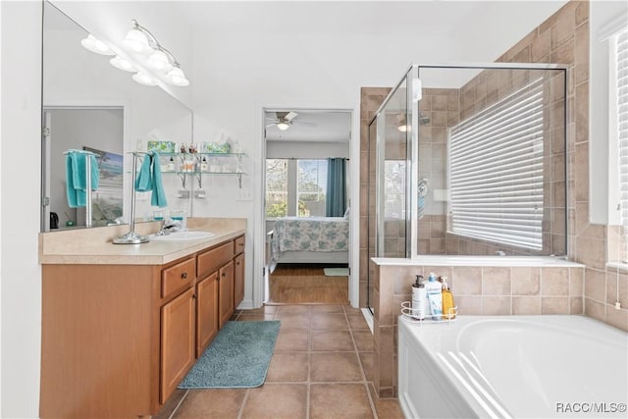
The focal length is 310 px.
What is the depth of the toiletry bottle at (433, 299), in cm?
159.1
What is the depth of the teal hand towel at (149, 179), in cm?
214.8
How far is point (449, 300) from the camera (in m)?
1.604
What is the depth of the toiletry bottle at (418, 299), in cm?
158.9
